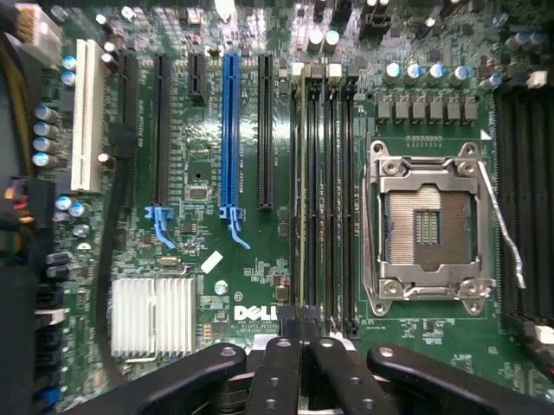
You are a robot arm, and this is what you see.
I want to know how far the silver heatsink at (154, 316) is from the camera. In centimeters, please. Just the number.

19.2

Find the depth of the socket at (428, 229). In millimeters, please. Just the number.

202

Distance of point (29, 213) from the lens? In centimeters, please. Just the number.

17.6

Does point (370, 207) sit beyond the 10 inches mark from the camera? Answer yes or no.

No.

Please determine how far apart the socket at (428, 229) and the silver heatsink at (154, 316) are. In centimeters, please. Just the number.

16.8

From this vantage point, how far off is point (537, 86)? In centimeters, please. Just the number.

19.2

